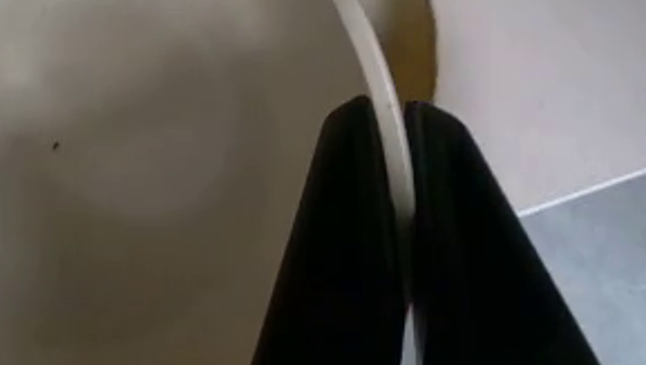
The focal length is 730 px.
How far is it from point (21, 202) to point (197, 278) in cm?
4.6

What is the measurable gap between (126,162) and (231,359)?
1.96 inches

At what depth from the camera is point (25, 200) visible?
0.171 m

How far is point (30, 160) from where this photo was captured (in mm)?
170

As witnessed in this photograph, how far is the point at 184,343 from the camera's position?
159 mm

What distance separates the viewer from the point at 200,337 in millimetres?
158

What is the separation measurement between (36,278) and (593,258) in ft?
1.593

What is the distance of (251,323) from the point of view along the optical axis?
0.154 m

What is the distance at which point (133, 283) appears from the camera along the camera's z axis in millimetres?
167

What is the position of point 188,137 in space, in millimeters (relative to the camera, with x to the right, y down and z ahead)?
(-29, -10, 161)

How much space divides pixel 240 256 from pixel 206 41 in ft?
0.152

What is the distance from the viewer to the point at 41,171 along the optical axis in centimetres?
17.0

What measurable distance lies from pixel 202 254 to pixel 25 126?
5.1 cm

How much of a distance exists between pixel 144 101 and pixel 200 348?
0.055 metres

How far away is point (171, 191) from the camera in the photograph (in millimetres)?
165

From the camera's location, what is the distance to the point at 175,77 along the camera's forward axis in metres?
0.159

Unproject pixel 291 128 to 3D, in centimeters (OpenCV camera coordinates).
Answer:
(-0.6, -1.1, 14.7)

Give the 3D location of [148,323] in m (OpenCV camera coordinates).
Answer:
(-0.038, 0.031, 0.164)
